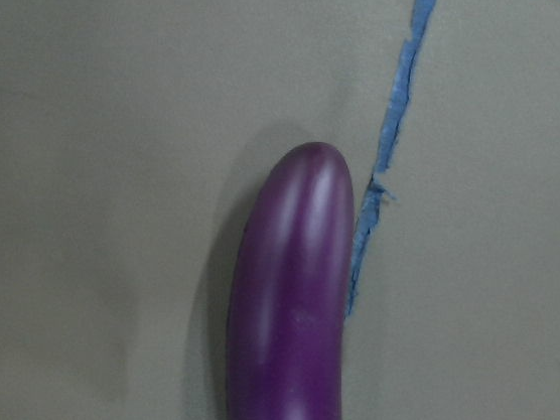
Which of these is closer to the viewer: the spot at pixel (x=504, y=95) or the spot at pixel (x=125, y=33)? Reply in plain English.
I'd say the spot at pixel (x=125, y=33).

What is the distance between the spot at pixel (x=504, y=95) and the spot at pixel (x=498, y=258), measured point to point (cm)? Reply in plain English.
Straight line: 7.2 centimetres.

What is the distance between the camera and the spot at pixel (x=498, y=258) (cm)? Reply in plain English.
Close to 20.9 centimetres.

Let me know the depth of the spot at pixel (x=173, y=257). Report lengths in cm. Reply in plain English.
Around 18.4 centimetres.

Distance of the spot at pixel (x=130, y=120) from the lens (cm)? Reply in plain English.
The depth is 18.1 centimetres.

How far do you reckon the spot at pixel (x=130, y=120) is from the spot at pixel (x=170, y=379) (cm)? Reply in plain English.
Straight line: 10.3 centimetres.

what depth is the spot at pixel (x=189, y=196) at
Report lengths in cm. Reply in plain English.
That's 18.5 centimetres.

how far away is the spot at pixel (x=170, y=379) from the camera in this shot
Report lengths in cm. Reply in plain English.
Approximately 18.3 centimetres.

